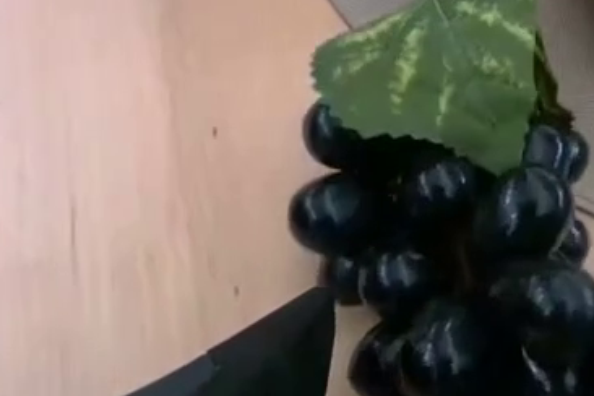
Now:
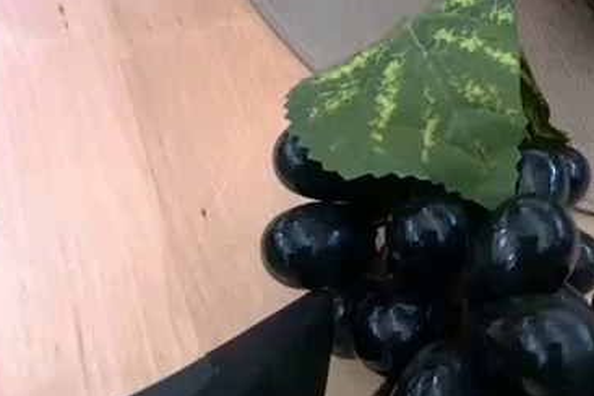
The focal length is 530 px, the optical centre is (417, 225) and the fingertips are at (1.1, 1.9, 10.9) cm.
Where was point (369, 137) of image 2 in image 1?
[388, 99]
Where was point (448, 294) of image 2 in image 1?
[452, 249]
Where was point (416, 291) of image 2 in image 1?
[421, 243]
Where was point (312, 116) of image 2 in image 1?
[336, 75]
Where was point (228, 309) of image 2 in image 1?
[225, 229]
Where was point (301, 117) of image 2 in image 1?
[325, 76]
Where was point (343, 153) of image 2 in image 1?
[362, 113]
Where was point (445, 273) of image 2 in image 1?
[450, 229]
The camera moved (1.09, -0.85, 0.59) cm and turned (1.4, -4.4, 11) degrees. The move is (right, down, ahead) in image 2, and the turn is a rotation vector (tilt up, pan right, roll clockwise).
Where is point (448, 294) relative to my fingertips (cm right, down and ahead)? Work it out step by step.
Same point in image 1: (452, 249)
Lens distortion: small
Without the rotation = (452, 249) rotated by (-1.4, 4.4, -11) degrees = (498, 251)
Parallax in x = 498 - 448 = 50 px
Pixels from centre = 498 - 417 = 81 px
Depth = (focal length × move right - pixels from centre × move ahead) / parallax = (530 × 1.09 - 81 × 0.59) / 50 = (577.7 - 47.79) / 50 = 529.91 / 50 = 10.6 cm
Right of the camera = (x - centre x) × depth / focal length = (448 - 417) × 10.6 / 530 = 0.6 cm
Down from the camera = (y - centre y) × depth / focal length = (294 - 225) × 10.6 / 530 = 1.4 cm
Offset = (right, down, depth) - fingertips = (0.6, 1.4, 10.6) - (1.1, 1.9, 10.9) = (-0.5, -0.5, -0.3) cm
Between the fingers? yes
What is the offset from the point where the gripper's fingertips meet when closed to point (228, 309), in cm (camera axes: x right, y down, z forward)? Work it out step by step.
Same point in image 1: (225, 229)
Lens distortion: small
Without the rotation = (225, 229) rotated by (-1.4, 4.4, -11) degrees = (275, 274)
Parallax in x = 275 - 228 = 47 px
Pixels from centre = 275 - 417 = -142 px
Depth = (focal length × move right - pixels from centre × move ahead) / parallax = (530 × 1.09 - (-142) × 0.59) / 47 = (577.7 - (-83.78)) / 47 = 661.48 / 47 = 14.1 cm
Right of the camera = (x - centre x) × depth / focal length = (228 - 417) × 14.1 / 530 = -5.0 cm
Down from the camera = (y - centre y) × depth / focal length = (309 - 225) × 14.1 / 530 = 2.2 cm
Offset = (right, down, depth) - fingertips = (-5.0, 2.2, 14.1) - (1.1, 1.9, 10.9) = (-6.1, 0.3, 3.2) cm
Between the fingers? no
